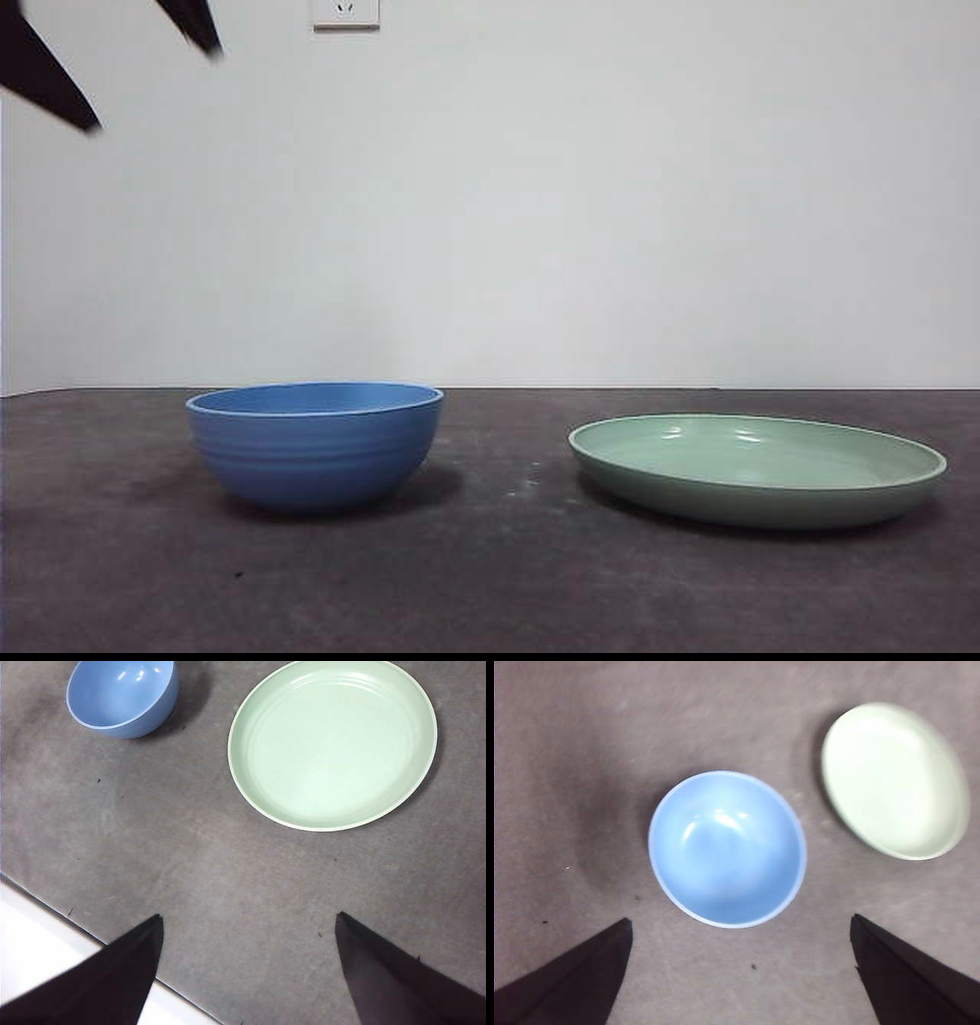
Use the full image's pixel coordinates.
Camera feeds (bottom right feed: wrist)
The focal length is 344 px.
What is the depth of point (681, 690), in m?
0.378
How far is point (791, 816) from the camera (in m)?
0.322
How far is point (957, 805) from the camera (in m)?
0.435
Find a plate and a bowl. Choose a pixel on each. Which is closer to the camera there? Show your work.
Plate: pixel (895, 781), depth ≈ 43.7 cm
Bowl: pixel (727, 850), depth ≈ 33.9 cm
Depths: 33.9 < 43.7
Answer: bowl
